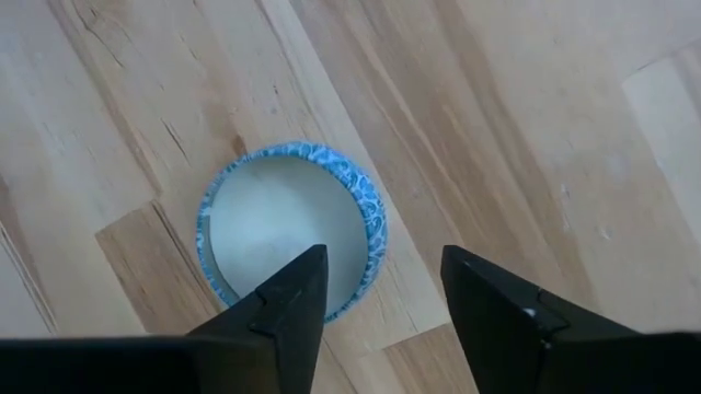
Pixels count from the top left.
* **depth diff point [60, 306] - the blue-rimmed candle cup at [286, 229]:** 2.5 in.
* **the table at [526, 120] camera range:** 5.0 in.
* **point [657, 267] depth (from camera):** 4.9 in.
* **which farther point [338, 258] or point [162, 76]:** Point [162, 76].
* **farthest of point [239, 291] and point [352, 140]:** Point [352, 140].
